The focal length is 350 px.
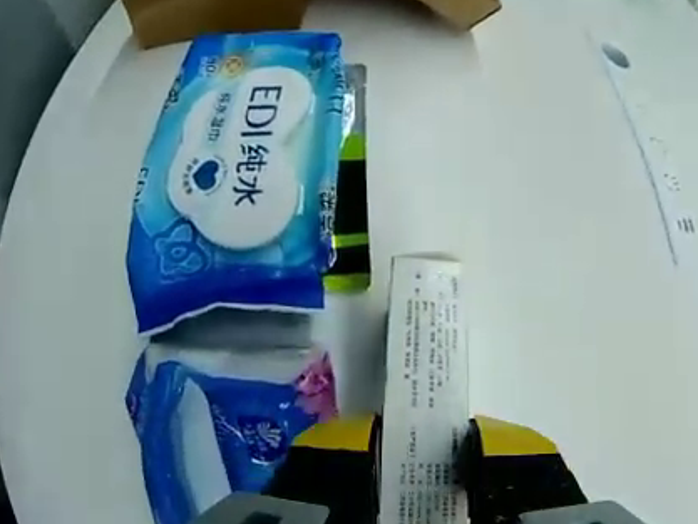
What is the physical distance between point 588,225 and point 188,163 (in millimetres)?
250

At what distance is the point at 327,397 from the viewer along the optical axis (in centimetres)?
13.5

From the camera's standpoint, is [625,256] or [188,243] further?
[625,256]

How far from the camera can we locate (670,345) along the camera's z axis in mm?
175

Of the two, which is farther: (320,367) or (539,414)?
(539,414)

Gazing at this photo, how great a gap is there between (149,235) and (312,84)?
0.387ft

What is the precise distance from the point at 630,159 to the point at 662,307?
129 mm

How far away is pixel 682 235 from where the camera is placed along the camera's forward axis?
7.94 inches

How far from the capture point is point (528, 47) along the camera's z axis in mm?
250

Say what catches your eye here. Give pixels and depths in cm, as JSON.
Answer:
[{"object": "blue wet-wipe pack", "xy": [241, 198], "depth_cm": 16.2}, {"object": "slim white printed carton", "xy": [422, 424], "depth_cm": 10.3}]

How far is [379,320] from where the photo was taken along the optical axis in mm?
182

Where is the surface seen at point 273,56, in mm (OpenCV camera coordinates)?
(-52, -123, 188)

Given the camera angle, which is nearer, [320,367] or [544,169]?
[320,367]

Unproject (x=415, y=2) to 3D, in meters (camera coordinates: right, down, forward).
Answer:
(0.049, -0.239, 0.260)

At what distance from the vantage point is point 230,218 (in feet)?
0.525

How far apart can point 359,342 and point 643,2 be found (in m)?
0.740

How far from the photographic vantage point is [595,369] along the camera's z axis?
17.3cm

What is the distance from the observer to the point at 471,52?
24.2cm
